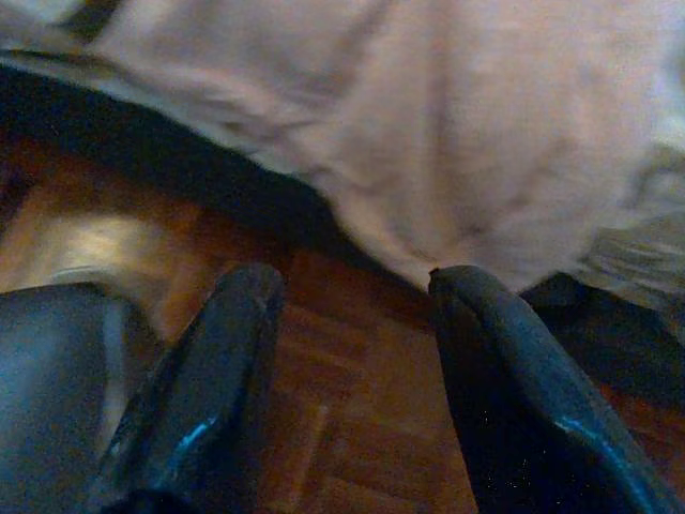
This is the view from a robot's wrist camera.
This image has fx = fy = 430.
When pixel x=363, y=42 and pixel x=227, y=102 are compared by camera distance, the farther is pixel x=227, y=102.
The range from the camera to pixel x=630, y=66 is 17.0 centimetres.
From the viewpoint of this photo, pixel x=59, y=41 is 20.0 centimetres away.
